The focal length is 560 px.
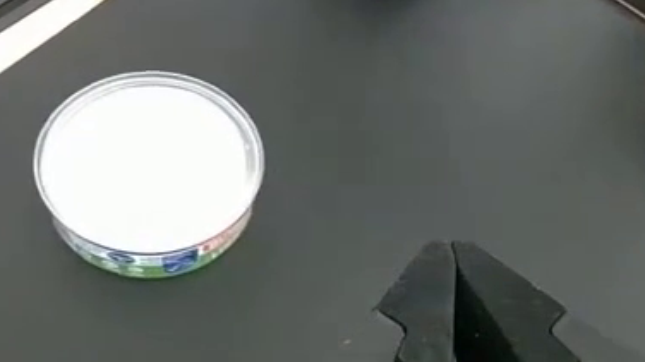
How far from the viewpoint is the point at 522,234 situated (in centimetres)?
29.1

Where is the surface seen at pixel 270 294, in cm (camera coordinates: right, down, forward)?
(-2.2, 4.9, 24.9)

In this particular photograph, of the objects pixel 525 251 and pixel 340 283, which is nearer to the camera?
pixel 340 283

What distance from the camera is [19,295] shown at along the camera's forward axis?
23.1 cm

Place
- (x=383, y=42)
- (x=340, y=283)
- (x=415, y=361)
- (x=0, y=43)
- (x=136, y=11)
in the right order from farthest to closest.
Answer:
1. (x=383, y=42)
2. (x=136, y=11)
3. (x=0, y=43)
4. (x=340, y=283)
5. (x=415, y=361)

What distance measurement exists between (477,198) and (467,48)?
0.112 metres

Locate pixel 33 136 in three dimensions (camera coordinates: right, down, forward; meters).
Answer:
(-0.126, -0.020, 0.265)

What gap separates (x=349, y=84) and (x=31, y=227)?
169mm

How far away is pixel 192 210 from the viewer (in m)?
0.228

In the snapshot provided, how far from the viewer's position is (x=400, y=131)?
309 millimetres

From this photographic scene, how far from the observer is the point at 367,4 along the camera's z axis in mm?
353

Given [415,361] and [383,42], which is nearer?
[415,361]

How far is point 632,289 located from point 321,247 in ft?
0.573

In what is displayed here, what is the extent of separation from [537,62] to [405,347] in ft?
1.125

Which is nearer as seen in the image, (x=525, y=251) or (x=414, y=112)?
(x=525, y=251)

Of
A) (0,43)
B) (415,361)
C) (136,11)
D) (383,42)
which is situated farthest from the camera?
(383,42)

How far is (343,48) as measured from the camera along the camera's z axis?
12.97 inches

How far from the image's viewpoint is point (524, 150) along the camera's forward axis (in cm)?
32.0

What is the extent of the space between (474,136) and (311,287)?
13.5 cm

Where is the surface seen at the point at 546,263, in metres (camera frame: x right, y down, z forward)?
(0.120, 0.044, 0.285)

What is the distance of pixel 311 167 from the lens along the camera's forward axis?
28.6 centimetres

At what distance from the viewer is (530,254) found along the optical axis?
28.6 cm

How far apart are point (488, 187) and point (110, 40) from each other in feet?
0.700
